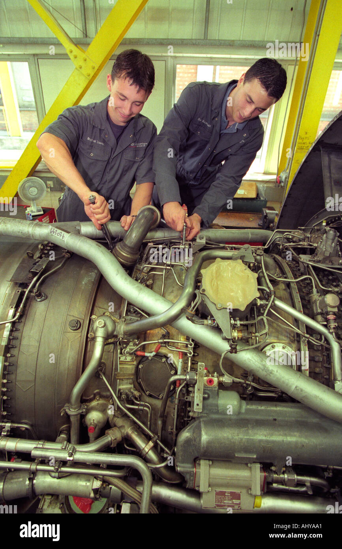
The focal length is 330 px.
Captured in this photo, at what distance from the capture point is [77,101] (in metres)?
5.15

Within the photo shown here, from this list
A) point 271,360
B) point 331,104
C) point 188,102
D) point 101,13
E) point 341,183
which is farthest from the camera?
point 331,104

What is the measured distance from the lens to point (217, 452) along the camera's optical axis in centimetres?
156

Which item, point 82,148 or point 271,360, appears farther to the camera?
point 82,148

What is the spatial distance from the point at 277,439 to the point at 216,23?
22.1 feet

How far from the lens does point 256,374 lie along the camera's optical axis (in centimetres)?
155

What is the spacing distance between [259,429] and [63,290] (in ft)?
4.11

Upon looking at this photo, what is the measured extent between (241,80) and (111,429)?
7.70 ft

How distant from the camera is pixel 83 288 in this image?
192 cm

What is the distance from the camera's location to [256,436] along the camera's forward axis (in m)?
1.55

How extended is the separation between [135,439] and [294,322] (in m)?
1.02

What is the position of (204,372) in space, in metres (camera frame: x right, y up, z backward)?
(0.16, -0.47, -1.59)

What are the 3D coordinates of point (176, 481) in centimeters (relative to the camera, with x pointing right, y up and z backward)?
(3, -108, -174)

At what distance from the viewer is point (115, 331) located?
1.69 metres

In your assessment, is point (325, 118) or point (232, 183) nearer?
point (232, 183)

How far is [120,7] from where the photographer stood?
4.56 meters

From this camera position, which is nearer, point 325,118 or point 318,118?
point 318,118

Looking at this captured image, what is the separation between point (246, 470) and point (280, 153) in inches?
267

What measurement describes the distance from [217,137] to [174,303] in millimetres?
1679

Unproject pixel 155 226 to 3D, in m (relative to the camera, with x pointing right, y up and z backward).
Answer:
(-0.09, 0.30, -2.08)

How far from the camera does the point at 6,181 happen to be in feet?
17.9

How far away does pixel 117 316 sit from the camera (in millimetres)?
1800

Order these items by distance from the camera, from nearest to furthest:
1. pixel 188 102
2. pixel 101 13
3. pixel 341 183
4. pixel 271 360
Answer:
pixel 271 360 → pixel 341 183 → pixel 188 102 → pixel 101 13
